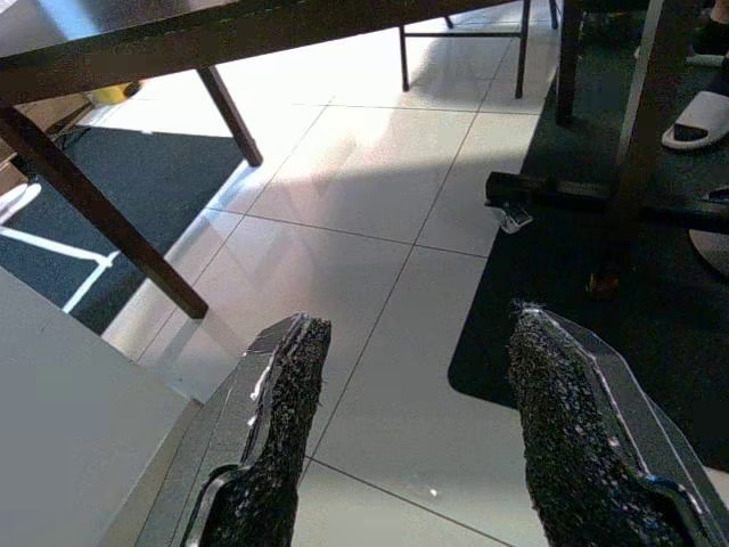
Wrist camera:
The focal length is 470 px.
depth check: the surface at (x=516, y=382) beyond the surface at (x=253, y=161)?
No.

depth check: the surface at (x=385, y=488) beyond the surface at (x=17, y=193)?
No.

depth check: the surface at (x=404, y=41) beyond the surface at (x=388, y=302)?
Yes.

Depth of the surface at (x=183, y=342) from the viewer? Round it.
1.07 meters.

How far does the surface at (x=388, y=302) sit from the surface at (x=404, y=41)? Round it.
0.86 meters.

Between the surface at (x=183, y=342) and the surface at (x=253, y=161), what's the distance? Round it.
0.60 meters.

